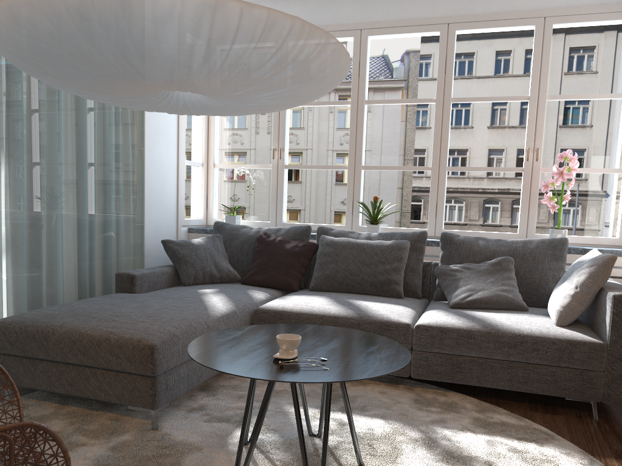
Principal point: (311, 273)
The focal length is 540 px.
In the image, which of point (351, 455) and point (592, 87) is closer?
point (351, 455)

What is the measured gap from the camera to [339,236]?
395cm

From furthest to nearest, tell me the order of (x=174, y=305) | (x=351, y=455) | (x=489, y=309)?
(x=489, y=309) > (x=174, y=305) > (x=351, y=455)

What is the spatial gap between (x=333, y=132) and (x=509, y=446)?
61.2 meters

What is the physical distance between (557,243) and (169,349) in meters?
2.57

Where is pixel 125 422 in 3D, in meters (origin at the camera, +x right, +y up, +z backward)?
(-0.84, -0.68, -2.44)

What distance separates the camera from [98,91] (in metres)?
2.18

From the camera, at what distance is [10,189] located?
291cm

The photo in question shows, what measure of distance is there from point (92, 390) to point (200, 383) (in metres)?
0.52

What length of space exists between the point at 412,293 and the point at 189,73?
2280 mm

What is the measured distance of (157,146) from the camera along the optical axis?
4161 mm

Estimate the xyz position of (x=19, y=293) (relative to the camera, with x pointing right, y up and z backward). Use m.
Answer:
(-1.64, -0.12, -3.02)

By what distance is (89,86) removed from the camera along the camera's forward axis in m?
2.13

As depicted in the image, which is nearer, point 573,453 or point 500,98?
point 573,453

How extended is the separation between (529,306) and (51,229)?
3015mm

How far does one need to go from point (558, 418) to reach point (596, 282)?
0.74m

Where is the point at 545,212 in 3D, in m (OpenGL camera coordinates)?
(22.96, 6.02, -52.68)

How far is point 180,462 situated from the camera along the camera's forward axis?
2.07 m

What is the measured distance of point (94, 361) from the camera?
240 cm

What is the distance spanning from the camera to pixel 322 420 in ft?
7.58

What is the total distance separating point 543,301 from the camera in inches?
135

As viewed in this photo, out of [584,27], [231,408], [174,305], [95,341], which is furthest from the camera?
[584,27]

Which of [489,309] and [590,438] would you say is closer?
[590,438]
